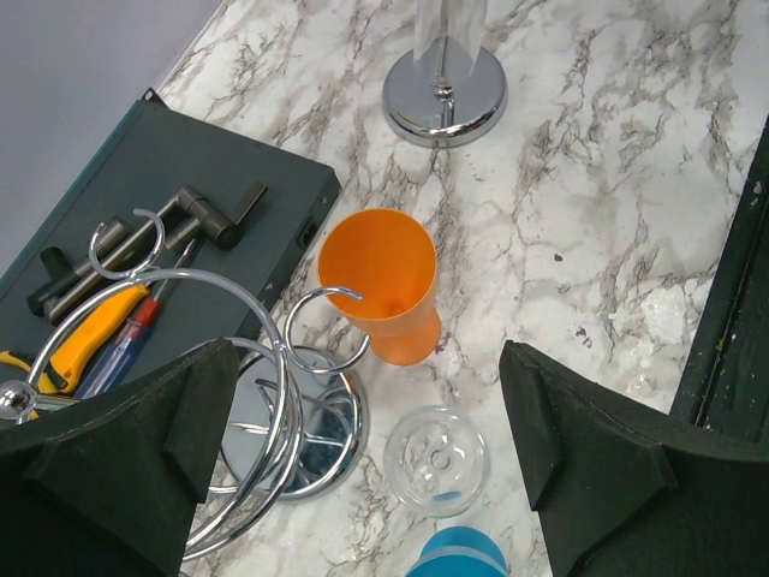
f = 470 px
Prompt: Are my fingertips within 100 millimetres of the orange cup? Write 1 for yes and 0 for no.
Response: 0

